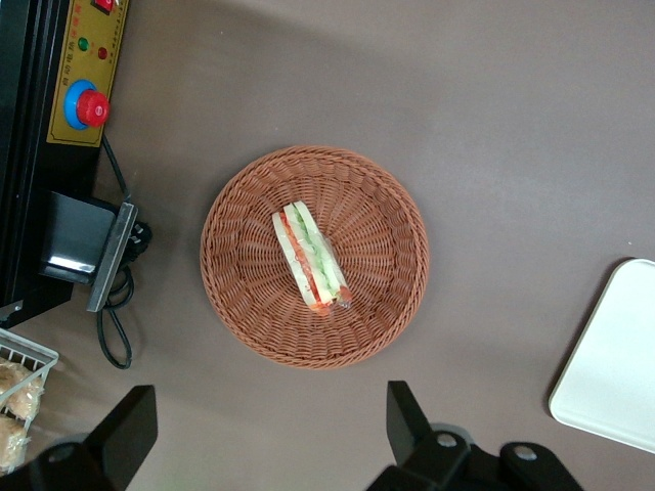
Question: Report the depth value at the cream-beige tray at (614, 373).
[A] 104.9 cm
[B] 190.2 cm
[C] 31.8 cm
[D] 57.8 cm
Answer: D

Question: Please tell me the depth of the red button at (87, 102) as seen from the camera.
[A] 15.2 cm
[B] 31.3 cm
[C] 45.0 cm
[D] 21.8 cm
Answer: C

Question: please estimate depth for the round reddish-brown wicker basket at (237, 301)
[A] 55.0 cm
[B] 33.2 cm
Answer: A

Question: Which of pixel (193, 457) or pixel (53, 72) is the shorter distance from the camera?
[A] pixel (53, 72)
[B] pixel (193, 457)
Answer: A

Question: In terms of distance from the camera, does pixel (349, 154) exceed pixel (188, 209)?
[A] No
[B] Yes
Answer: A

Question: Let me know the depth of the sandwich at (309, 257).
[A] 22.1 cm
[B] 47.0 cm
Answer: B

